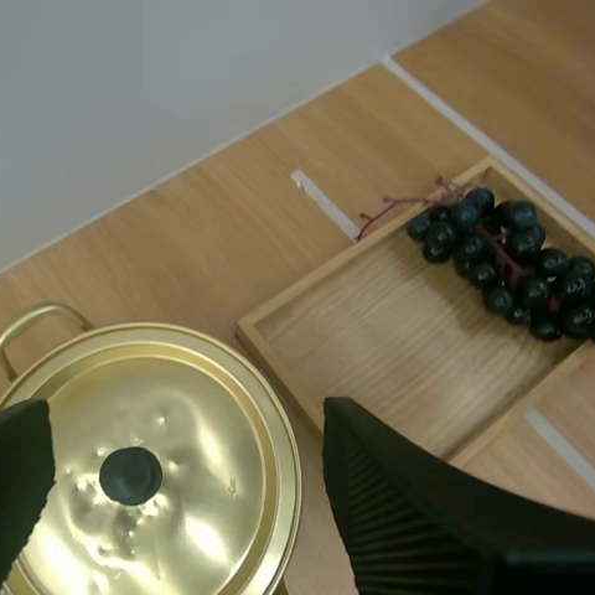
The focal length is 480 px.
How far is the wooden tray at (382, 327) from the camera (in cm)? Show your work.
Physical size ≈ 16.0 cm
Opposite edges: (341, 253), (497, 434)
Size in pixels = √((497 - 341)² + (434 - 253)²) = 239 px
Depth = focal length · physical size / size in pixels = 480 · 16.0 / 239 = 32.1 cm
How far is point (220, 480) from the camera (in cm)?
24.6
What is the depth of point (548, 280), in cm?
32.6
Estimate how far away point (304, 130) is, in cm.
44.1
